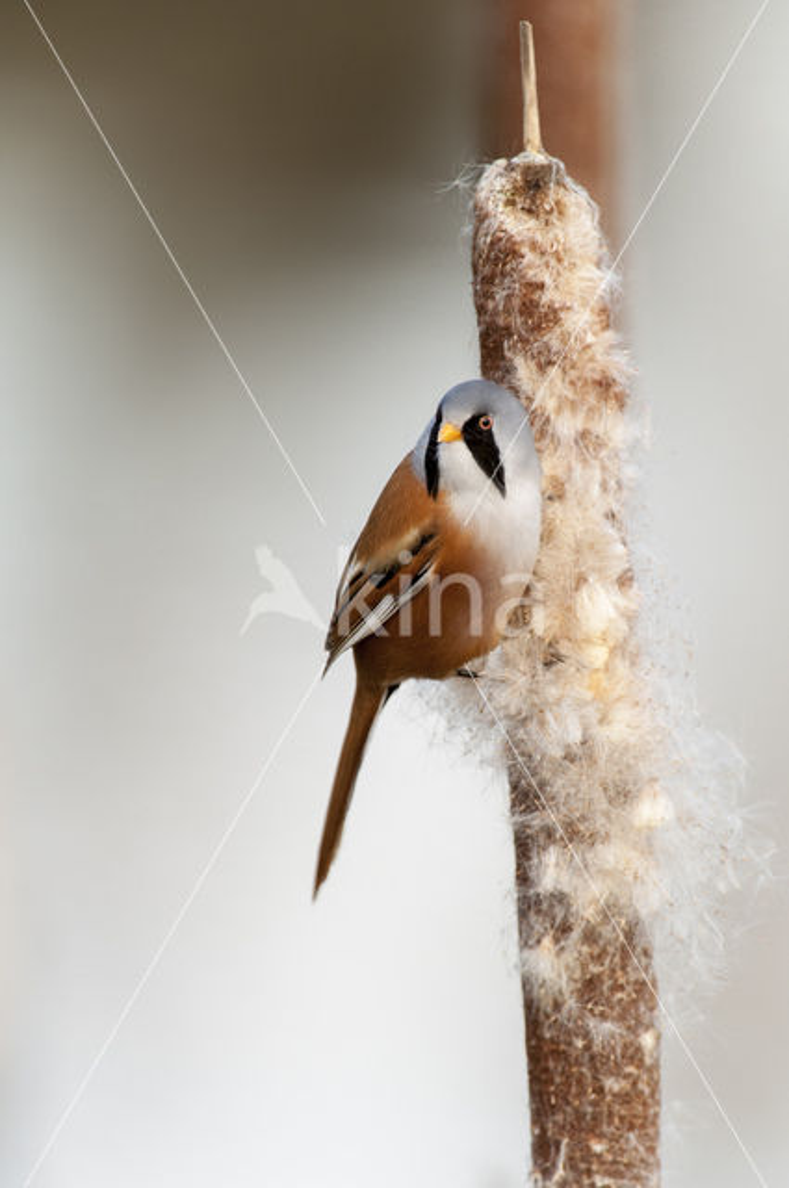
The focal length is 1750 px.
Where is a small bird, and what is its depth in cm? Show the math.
Pixel: (433, 565)
Endpoints: (314, 891), (507, 394)
Size in the image = sqrt((507 - 314)^2 + (891 - 394)^2) = 533 px
True size ≈ 15.0 cm
Distance = focal length * true size / size in the image = 1750 * 15.0 / 533 = 49.2 cm
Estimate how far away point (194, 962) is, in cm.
66.5
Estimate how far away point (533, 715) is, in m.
0.504
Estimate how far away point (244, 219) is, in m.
0.671
